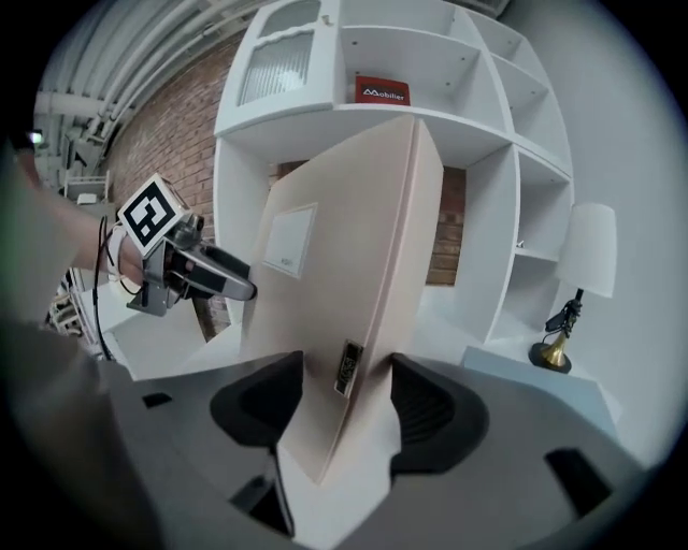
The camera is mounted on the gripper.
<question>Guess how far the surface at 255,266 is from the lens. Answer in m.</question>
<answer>0.219</answer>
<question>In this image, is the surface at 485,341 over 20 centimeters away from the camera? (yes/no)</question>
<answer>Yes.</answer>
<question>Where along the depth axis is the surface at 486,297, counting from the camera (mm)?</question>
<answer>356</answer>
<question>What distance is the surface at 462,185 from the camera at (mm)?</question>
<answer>504</answer>
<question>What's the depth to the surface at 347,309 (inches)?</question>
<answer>3.4</answer>
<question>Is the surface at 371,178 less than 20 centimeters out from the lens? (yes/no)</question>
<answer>Yes.</answer>
